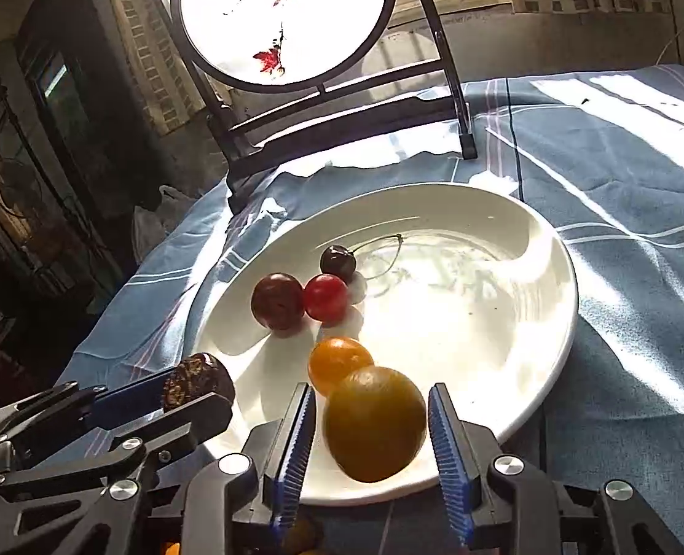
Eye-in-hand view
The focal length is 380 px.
**Depth to the surface at x=416, y=431, please.**
~11.2 cm

**How much more distant from the viewpoint is the surface at x=171, y=347 than the surface at x=606, y=446?**
~20.7 cm

**Looking at this photo, what's the depth of the surface at x=141, y=161?**
~147.7 cm

**Depth of the surface at x=369, y=134 minus depth of the surface at x=348, y=344?**
~29.2 cm

**Estimate how far from the lens the surface at x=506, y=245 is.**
~24.0 cm

